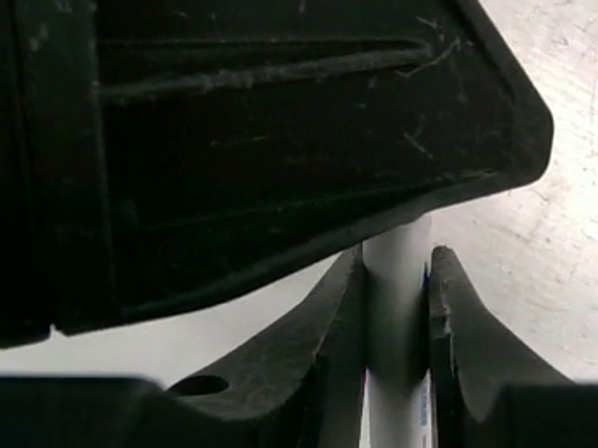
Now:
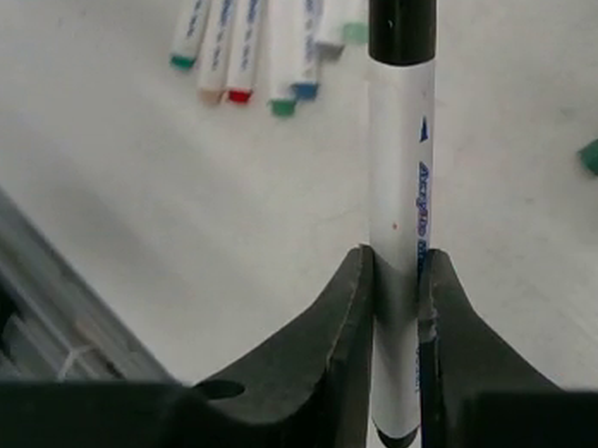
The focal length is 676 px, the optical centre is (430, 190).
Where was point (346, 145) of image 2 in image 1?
hidden
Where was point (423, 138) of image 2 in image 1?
moved
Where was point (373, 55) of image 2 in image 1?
moved
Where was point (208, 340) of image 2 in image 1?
out of view
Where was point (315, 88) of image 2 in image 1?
hidden
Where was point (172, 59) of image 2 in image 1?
hidden
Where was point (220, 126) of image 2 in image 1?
hidden
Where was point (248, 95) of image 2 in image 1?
hidden
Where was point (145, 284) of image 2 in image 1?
hidden
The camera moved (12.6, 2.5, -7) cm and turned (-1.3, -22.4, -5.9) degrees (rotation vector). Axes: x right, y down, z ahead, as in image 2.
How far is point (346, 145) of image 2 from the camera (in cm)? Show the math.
In image 1: hidden, so can't triangulate
Estimated depth ≈ 31.8 cm
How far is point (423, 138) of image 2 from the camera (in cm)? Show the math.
In image 1: it moved, so can't triangulate
Estimated depth ≈ 13.0 cm
